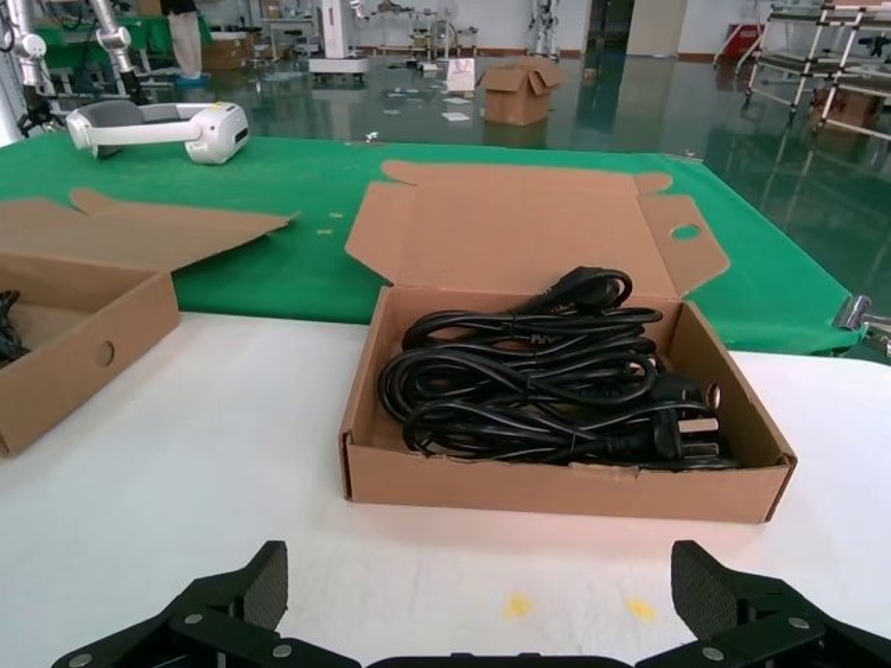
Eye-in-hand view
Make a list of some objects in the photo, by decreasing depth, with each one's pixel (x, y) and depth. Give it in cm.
green tablecloth: [146, 32]; 466.6 cm
open cardboard box: [519, 92]; 373.1 cm
white VR headset: [210, 134]; 79.3 cm
green tablecloth: [773, 297]; 51.7 cm
open cardboard box: [444, 235]; 49.9 cm
open cardboard box: [93, 281]; 47.5 cm
black power cable: [11, 348]; 39.2 cm
black power cable: [571, 373]; 36.5 cm

